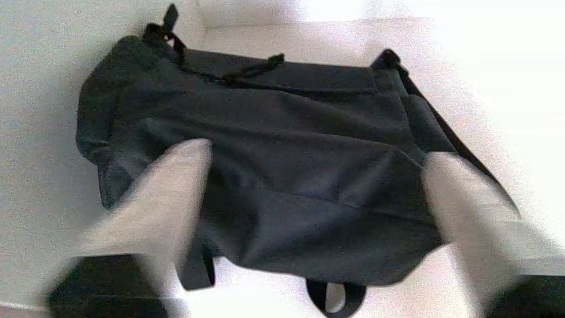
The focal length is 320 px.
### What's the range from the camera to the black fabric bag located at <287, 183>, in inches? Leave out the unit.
10.5

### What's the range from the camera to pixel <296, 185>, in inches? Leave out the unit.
10.5

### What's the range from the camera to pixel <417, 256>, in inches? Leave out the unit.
10.8

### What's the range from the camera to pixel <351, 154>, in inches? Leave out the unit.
10.4

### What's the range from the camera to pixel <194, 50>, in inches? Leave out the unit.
15.2

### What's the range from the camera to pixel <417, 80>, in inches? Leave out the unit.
18.9

